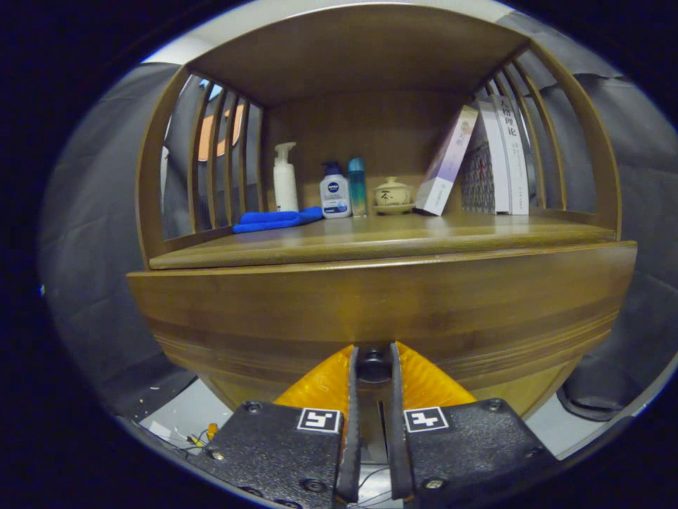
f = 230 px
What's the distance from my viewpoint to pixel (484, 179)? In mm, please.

303 millimetres

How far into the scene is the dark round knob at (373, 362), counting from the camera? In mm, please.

122 millimetres

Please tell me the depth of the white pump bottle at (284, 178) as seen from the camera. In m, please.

0.44 metres

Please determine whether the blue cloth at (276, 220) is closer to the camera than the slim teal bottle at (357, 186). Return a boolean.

True

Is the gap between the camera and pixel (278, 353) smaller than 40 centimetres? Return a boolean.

True

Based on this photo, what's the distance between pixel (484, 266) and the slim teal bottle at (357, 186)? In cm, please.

38 centimetres

